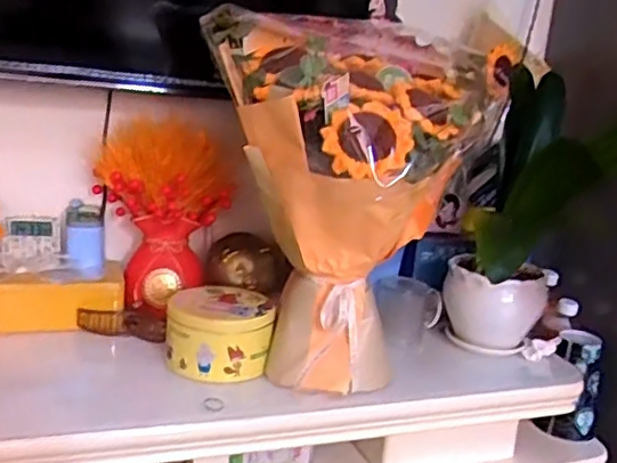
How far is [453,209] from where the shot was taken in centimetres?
107.6

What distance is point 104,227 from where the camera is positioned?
0.972m

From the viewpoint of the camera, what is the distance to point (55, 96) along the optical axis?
0.917m

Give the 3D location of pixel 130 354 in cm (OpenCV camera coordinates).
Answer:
(-23.8, 16.4, 88.9)

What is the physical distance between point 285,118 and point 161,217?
0.314m

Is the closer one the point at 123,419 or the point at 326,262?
the point at 326,262

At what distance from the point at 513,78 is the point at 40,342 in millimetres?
775

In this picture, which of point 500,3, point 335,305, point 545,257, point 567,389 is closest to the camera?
point 335,305

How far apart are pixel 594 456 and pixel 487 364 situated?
0.229 m

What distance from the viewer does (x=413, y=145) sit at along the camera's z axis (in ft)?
2.229

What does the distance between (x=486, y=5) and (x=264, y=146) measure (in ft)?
1.760

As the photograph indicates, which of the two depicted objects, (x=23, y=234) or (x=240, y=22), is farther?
(x=23, y=234)

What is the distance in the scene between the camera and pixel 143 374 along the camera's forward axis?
900mm

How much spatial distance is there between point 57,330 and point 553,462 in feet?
2.412

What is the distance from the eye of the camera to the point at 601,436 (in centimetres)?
101.5

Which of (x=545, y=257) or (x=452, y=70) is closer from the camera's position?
(x=452, y=70)

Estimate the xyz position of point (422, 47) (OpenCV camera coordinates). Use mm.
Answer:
(140, -226, 818)

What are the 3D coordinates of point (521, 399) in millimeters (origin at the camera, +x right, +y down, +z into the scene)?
(276, 217, 853)

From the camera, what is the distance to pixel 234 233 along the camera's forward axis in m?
1.010

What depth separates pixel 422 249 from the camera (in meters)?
1.038

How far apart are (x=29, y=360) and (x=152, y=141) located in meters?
0.339

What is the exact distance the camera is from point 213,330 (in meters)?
0.779

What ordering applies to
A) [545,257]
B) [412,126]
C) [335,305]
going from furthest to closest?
[545,257], [335,305], [412,126]
